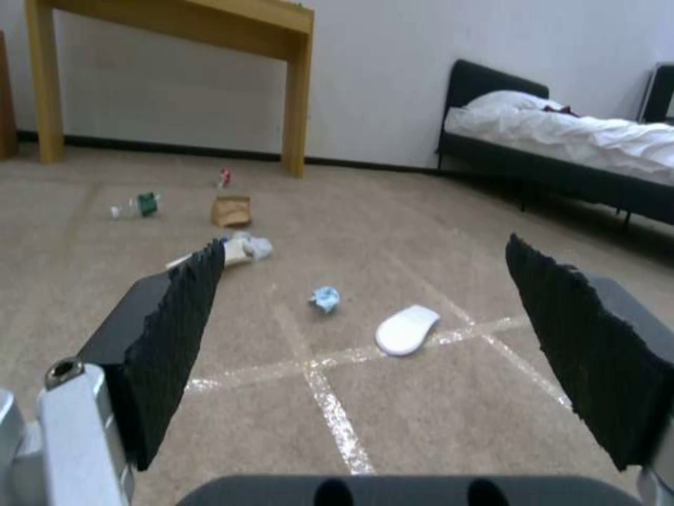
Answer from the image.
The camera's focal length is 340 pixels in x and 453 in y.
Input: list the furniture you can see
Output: wooden table, dark-framed bed
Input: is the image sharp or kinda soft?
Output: It's a bit soft and grainy, but the main objects are still recognizable.
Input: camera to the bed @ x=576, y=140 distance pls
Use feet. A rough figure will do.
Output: Close to 7 ft.
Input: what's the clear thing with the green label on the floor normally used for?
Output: holding drinks
